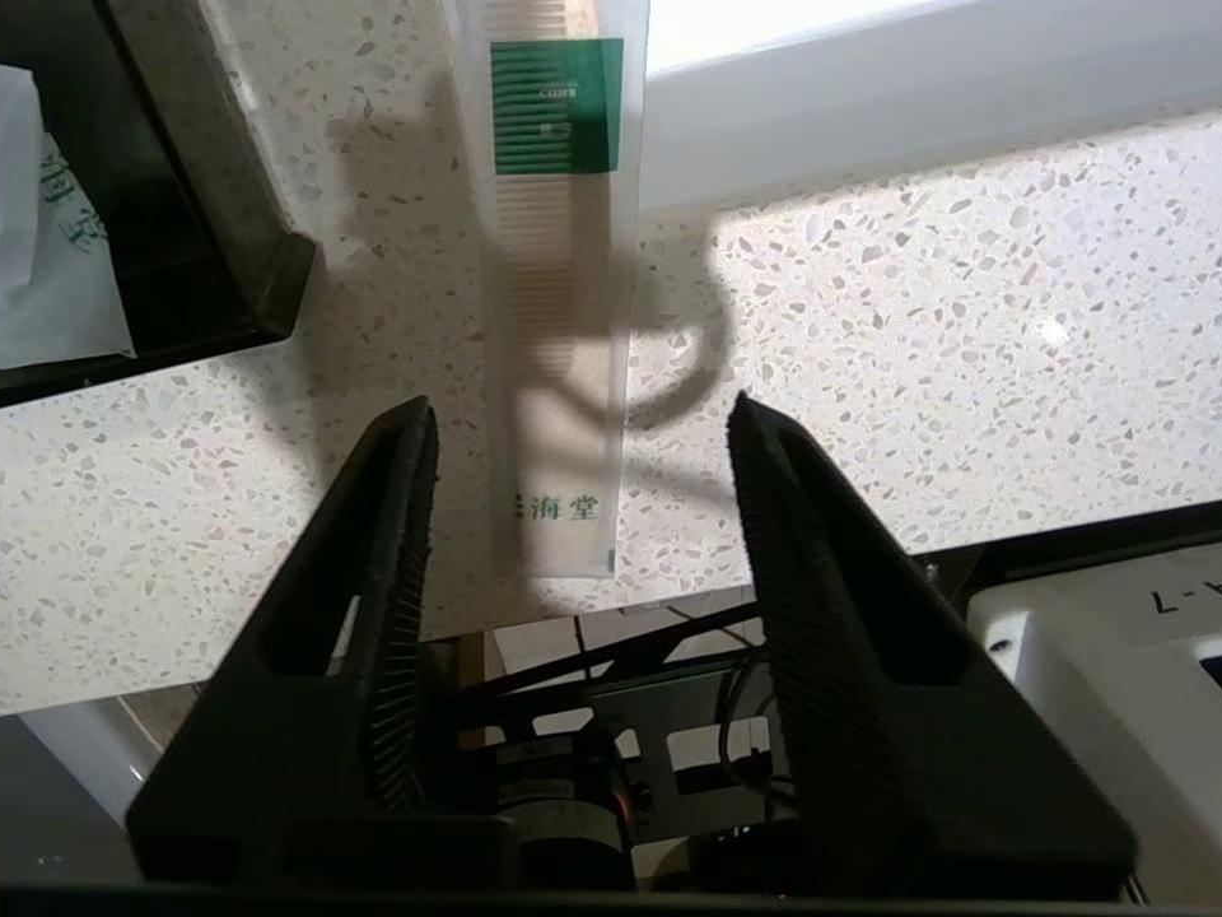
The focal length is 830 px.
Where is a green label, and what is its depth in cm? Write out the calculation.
Position in the image: (559, 78)
Edges: (493, 109), (620, 105)
Span in pixels = √((620 - 493)² + (109 - 105)²) = 127 px
True span ≈ 2.9 cm
Depth = focal length × true span / span in pixels = 830 × 2.9 / 127 = 19.0 cm
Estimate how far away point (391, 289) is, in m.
0.21
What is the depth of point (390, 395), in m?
0.23
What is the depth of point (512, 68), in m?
0.18
